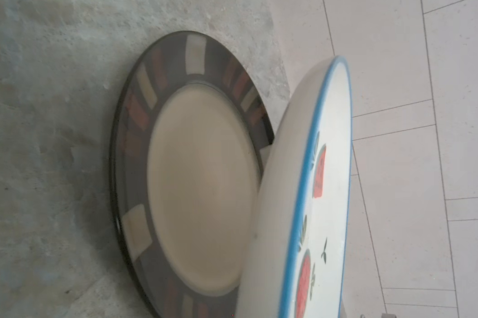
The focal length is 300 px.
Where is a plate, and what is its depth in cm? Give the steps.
Pixel: (191, 131)
Edge pixels: (153, 313), (213, 38)
Size in pixels = √((213 − 153)² + (313 − 38)²) = 281 px
Real size ≈ 19.2 cm
Distance from the camera = focal length × real size ÷ size in pixels = 300 × 19.2 ÷ 281 = 20.5 cm
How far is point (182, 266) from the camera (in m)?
0.20
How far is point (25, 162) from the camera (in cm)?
14.2
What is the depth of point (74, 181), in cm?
16.1
